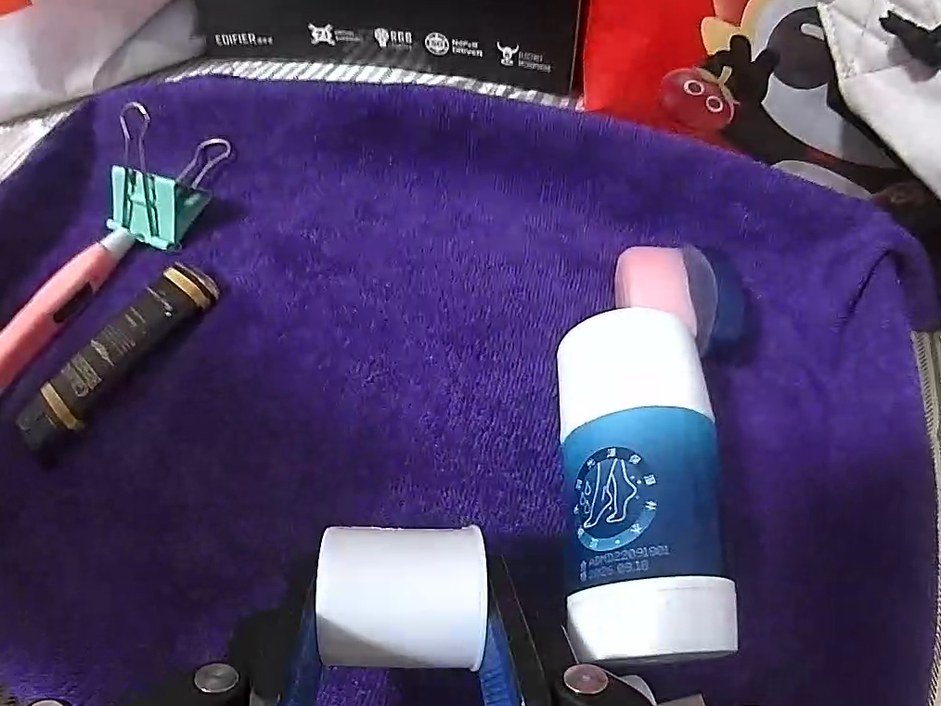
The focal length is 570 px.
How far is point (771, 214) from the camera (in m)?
0.147
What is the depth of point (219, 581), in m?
0.133
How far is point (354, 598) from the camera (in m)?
0.099
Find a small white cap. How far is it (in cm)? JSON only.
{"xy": [650, 616], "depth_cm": 9.0}
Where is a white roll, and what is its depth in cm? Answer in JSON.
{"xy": [402, 599], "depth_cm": 9.9}
